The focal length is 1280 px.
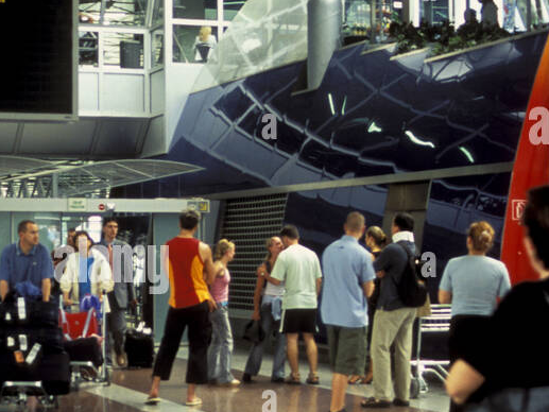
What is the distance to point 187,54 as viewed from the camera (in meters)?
26.4

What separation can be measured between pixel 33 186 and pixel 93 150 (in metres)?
1.50

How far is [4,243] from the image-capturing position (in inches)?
819

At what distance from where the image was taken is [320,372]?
17.0m

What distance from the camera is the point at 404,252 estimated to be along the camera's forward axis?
11530 millimetres

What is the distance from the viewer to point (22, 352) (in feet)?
37.5

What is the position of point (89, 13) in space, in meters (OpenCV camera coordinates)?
(-3.81, -3.97, 26.57)

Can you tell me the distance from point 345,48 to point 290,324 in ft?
21.3

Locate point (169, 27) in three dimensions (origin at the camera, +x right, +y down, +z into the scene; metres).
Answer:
(-2.11, -3.57, 25.94)

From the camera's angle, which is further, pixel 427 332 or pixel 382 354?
pixel 427 332

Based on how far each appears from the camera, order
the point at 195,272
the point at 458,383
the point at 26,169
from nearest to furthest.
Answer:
1. the point at 458,383
2. the point at 195,272
3. the point at 26,169

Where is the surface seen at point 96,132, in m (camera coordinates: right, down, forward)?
(-3.71, -1.55, 26.69)

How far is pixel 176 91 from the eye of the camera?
25.9 meters

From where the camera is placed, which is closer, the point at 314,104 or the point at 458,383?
the point at 458,383

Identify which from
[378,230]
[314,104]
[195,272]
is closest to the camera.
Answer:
[195,272]

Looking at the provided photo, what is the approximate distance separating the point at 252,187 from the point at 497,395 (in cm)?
1825

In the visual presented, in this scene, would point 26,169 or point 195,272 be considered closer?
point 195,272

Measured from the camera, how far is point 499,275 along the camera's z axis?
930 centimetres

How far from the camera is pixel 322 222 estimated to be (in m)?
19.0

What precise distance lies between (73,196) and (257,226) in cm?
407

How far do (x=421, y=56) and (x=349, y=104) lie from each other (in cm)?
167

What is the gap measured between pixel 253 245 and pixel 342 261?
9.67 m

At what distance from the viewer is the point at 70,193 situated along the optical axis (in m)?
26.3
